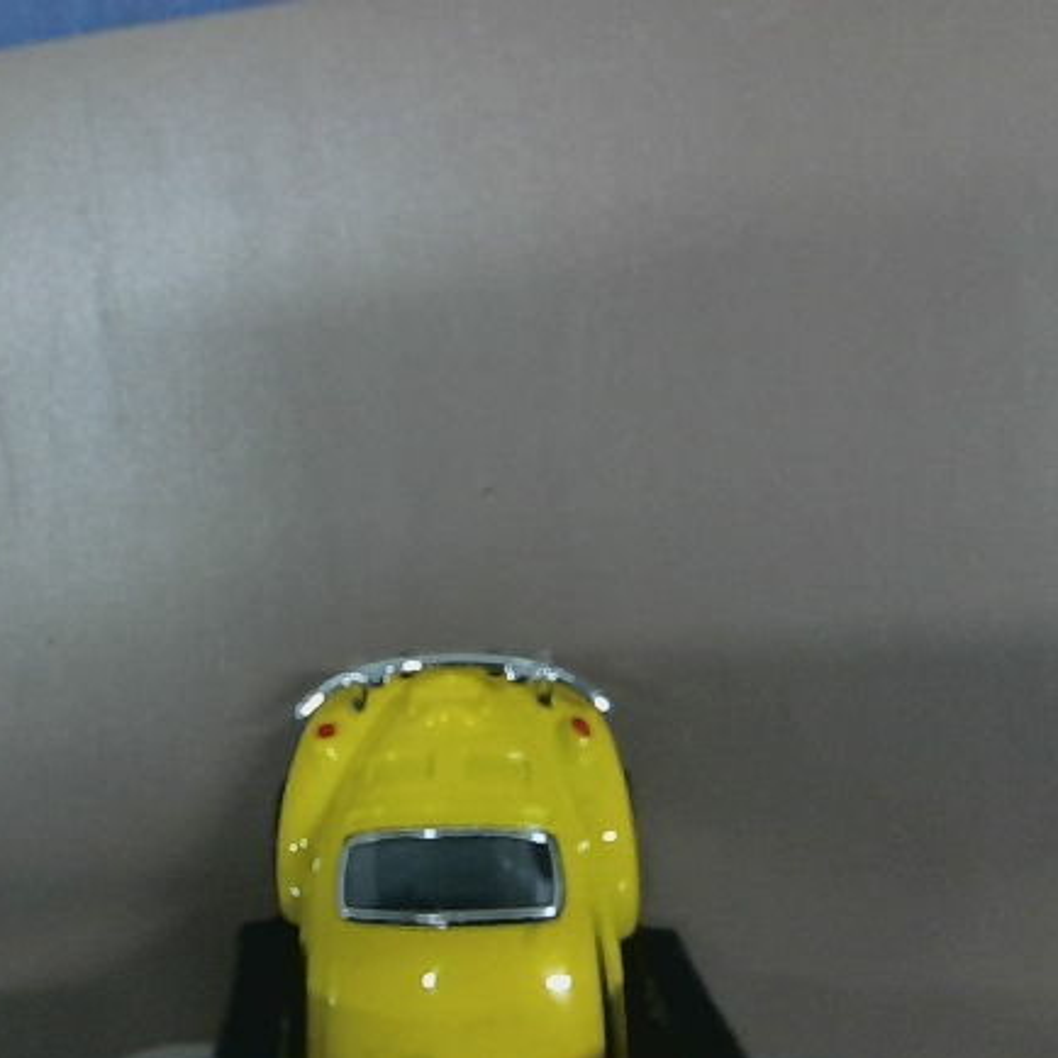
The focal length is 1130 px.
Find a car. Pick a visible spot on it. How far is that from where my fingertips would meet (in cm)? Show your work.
Where the fingertips would meet: at (454, 994), depth ≈ 16.0 cm
Car: at (454, 854), depth ≈ 13.7 cm
Forward = object depth - fingertip depth = 13.7 - 16.0 = -2.3 cm
Right of the fingertips ≈ -0.2 cm
Down from the fingertips ≈ -2.5 cm
Total distance = sqrt(forward^2 + right^2 + down^2) = sqrt((-2.3)^2 + (-0.2)^2 + (-2.5)^2) = 3.4 cm
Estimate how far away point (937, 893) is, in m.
0.154
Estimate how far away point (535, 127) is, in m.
0.154
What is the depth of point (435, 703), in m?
0.149
